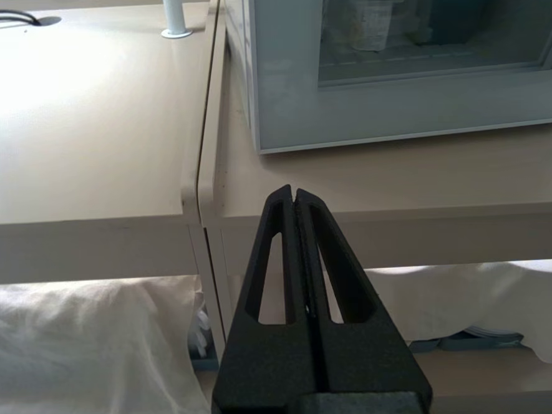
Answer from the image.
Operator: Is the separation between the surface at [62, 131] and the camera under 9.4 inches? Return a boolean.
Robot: false
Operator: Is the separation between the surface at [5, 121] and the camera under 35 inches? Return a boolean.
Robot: true
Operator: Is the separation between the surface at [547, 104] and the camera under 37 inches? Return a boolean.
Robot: true
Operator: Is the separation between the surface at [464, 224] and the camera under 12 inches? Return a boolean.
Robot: false
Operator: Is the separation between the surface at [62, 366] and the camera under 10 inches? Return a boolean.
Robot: false
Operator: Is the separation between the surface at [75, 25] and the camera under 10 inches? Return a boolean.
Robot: false
